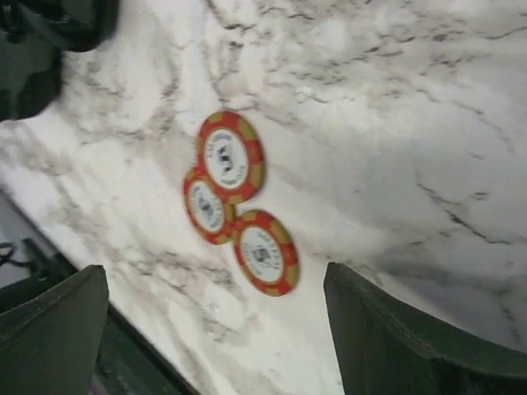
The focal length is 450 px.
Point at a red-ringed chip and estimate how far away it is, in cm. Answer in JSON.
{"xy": [266, 251], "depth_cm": 19.7}
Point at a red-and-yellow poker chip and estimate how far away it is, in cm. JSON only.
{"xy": [212, 214], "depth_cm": 22.0}
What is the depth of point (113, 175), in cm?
30.5
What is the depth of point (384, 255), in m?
0.15
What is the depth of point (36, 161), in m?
0.44
